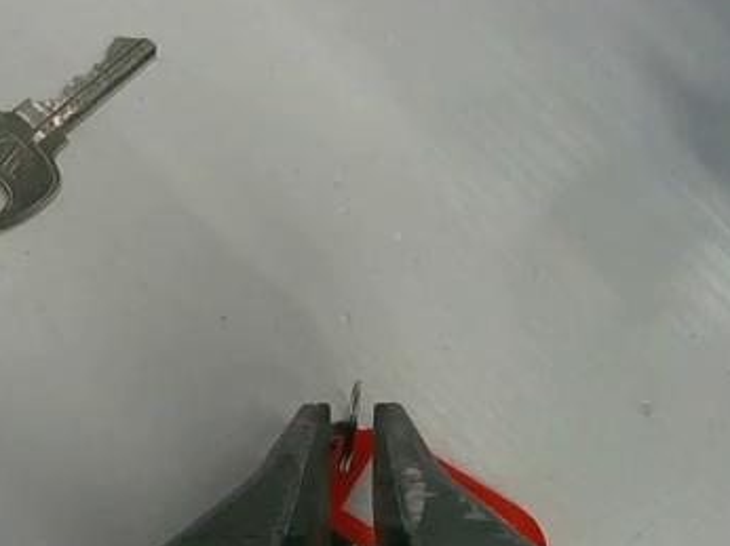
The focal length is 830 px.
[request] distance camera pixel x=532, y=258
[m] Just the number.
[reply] 0.179
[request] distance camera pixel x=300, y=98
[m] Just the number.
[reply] 0.180
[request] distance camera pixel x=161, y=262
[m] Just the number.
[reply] 0.164
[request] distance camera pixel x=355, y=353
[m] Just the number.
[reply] 0.165
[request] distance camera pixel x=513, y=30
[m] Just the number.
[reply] 0.195
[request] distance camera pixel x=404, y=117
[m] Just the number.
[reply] 0.183
